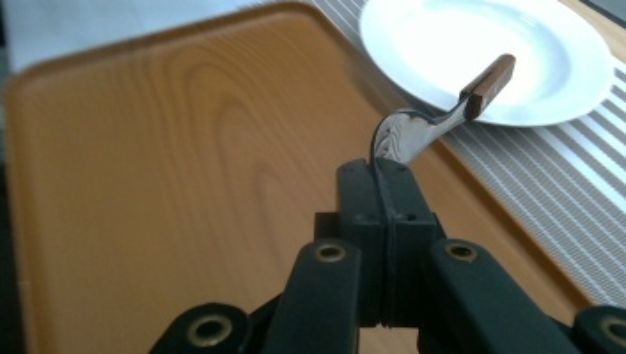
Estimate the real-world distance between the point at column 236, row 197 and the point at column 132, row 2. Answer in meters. The distance is about 0.262 meters.
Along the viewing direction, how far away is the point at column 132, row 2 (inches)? Close to 15.2 inches.
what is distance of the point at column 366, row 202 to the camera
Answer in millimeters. Roughly 92 millimeters from the viewpoint.
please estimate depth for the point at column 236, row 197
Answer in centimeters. Somewhere near 25.4 centimeters.
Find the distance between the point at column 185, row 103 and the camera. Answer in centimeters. Approximately 30.3 centimeters.
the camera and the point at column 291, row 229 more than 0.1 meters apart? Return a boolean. true
